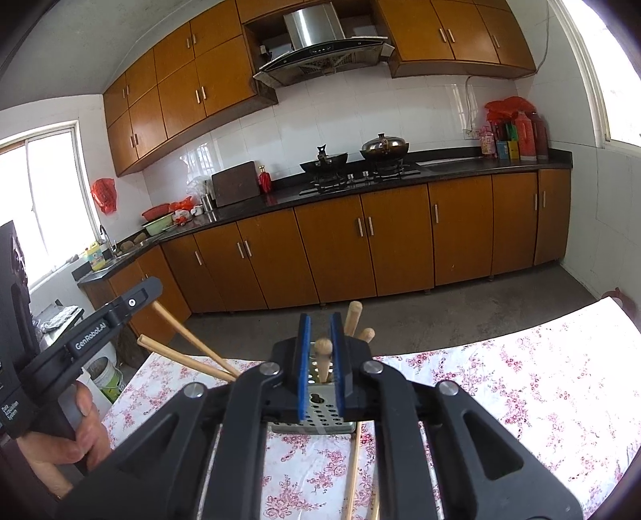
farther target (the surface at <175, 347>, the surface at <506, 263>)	the surface at <175, 347>
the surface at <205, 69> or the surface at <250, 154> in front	the surface at <205, 69>
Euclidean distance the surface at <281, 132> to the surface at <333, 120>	40 centimetres
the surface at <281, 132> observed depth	167 centimetres
